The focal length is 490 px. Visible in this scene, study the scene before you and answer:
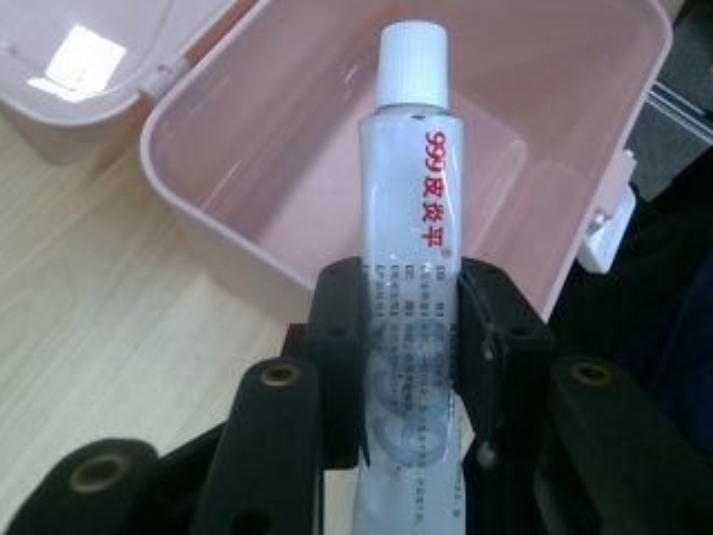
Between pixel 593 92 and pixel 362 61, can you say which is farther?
pixel 362 61

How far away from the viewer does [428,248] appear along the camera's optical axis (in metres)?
0.097

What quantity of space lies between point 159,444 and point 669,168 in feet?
4.460

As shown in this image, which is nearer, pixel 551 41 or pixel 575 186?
pixel 575 186

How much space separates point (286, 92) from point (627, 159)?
18.8 cm

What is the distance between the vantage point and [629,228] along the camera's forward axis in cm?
40.9

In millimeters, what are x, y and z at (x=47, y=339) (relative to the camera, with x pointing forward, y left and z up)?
(257, 163, -38)

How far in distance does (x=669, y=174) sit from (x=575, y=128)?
1138 millimetres

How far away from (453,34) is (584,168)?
0.139m

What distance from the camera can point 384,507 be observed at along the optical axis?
0.100m

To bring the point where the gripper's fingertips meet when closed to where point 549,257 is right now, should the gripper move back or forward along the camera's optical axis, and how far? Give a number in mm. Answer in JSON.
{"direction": "forward", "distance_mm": 91}

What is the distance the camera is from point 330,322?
0.268 feet

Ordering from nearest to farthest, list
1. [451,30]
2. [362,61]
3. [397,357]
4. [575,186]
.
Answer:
1. [397,357]
2. [575,186]
3. [451,30]
4. [362,61]

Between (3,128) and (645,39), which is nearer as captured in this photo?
(645,39)

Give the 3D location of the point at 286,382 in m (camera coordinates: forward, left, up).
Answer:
(0.071, 0.010, -0.017)

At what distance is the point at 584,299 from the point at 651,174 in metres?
1.017

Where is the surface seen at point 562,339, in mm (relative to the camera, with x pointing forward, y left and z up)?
(377, -162, -57)

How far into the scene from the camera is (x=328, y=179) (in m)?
0.312

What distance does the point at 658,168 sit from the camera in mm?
1206

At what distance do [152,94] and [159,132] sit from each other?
0.013 m

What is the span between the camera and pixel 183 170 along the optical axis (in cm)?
21.6

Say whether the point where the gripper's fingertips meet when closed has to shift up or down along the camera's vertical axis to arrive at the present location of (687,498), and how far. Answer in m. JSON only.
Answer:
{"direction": "down", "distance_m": 0.017}

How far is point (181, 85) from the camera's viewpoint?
0.562 ft

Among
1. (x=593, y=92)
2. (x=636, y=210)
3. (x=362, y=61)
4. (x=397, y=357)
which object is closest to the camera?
(x=397, y=357)

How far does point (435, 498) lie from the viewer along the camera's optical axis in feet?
0.326

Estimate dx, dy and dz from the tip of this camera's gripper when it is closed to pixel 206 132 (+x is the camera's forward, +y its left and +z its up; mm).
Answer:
(100, 77, 67)

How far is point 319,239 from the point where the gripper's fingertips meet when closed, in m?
0.192
